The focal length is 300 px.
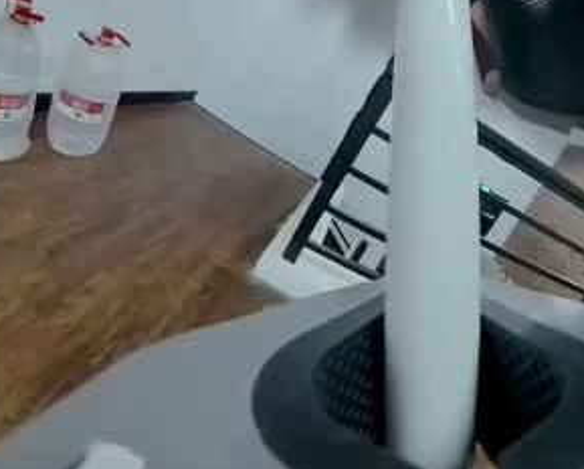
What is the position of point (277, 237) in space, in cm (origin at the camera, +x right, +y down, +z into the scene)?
(-6.3, 1.4, 146.9)

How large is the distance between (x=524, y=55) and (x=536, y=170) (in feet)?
3.874

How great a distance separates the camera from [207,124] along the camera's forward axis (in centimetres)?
233.0

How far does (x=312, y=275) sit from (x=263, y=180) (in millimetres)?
921

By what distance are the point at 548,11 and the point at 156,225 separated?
1385mm

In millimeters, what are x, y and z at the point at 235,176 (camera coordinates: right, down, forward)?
(-345, -330, 1928)

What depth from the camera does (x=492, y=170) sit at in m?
5.407

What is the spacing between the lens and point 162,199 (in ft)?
4.719

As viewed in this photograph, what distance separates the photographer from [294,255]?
1.334 metres

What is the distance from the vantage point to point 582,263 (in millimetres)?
3689

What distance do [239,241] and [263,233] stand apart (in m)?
0.172

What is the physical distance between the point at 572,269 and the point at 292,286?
5.273 metres

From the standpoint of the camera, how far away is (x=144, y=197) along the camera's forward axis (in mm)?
1384

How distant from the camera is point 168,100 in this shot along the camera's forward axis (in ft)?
7.352

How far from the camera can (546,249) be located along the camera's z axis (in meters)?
4.708

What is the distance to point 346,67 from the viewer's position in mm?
5097

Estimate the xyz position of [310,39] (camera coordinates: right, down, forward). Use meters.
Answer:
(0.071, -2.530, 3.624)

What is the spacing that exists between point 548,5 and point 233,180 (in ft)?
6.146
